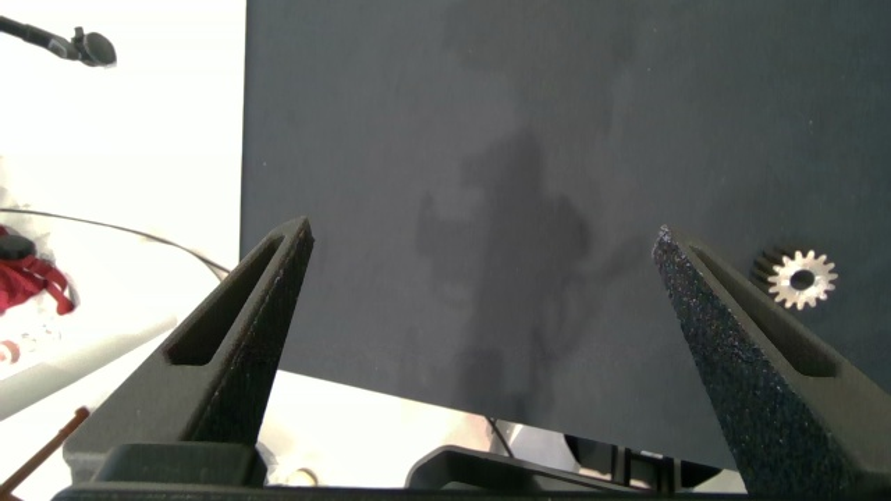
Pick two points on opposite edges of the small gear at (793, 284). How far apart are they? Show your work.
True size ≈ 3.9 cm
Endpoints: (793, 305), (795, 251)
Apparent size = √((795 − 793)² + (305 − 251)²) = 54 px
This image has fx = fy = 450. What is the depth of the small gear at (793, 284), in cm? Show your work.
Distance = focal length × true size / apparent size = 450 × 3.9 / 54 = 32.5 cm
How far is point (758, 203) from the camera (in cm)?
32.4
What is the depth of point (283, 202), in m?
0.382
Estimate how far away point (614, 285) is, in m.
0.354
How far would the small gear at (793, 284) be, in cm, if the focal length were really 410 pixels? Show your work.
Distance = focal length × true size / apparent size = 410 × 3.9 / 54 = 29.6 cm
